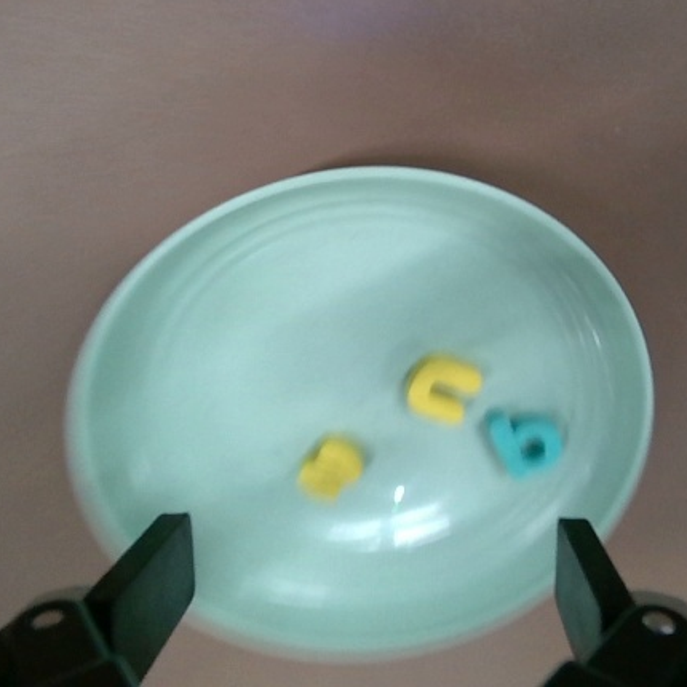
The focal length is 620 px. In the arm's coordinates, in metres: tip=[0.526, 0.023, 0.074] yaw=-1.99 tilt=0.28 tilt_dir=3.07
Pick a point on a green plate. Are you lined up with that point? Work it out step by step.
Green plate: pixel (363, 400)
Where the gripper would land: (371, 395)
Gap right in the image ≈ -0.002 m
Gap up in the image ≈ -0.002 m
Image right, in the arm's axes = (cos(yaw), sin(yaw)) = (cos(-1.99), sin(-1.99)) = (-0.407, -0.913)
Image up, in the arm's axes = (-sin(yaw), cos(yaw)) = (0.913, -0.407)
Move = gap right × image right + gap up × image up = -0.002 × (-0.407, -0.913) + (-0.002) × (0.913, -0.407) = (-0.001, 0.003) m
Target = tip + move = (0.526, 0.023) + (-0.001, 0.003) = (0.525, 0.026) m
Distance to move = √((-0.001)² + 0.003²) = 0.003 m
Lined up (within 0.02 m)? 0.003 < 0.02, so yes
